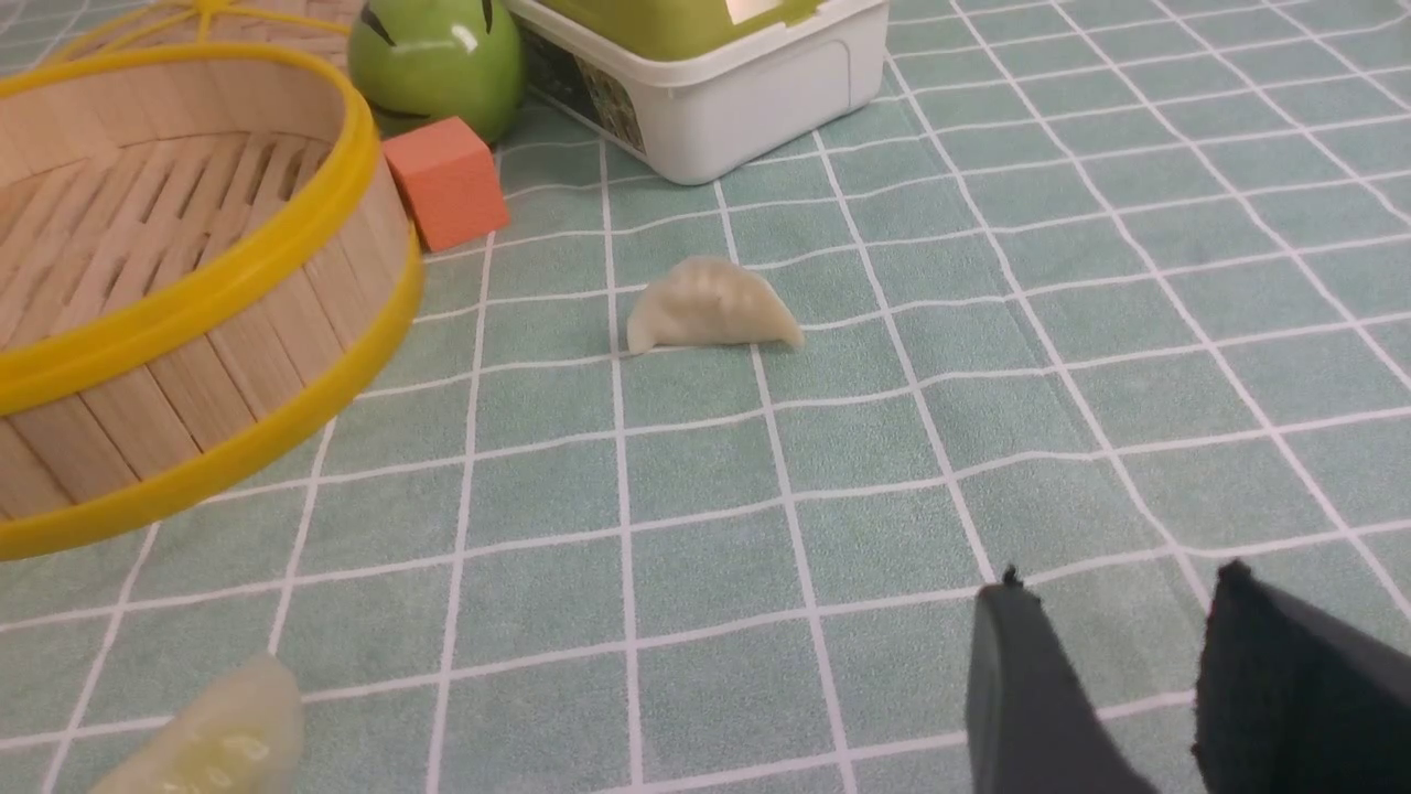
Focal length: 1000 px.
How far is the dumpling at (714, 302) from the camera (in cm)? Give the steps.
True size ≈ 5.0 cm
Edge pixels: (635, 306), (780, 300)
Size in pixels = √((780 - 635)² + (306 - 300)²) = 145 px
Depth = focal length · true size / size in pixels = 1000 · 5.0 / 145 = 34.5 cm
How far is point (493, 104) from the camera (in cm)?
43.1
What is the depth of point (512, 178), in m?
0.44
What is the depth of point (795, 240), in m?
0.38
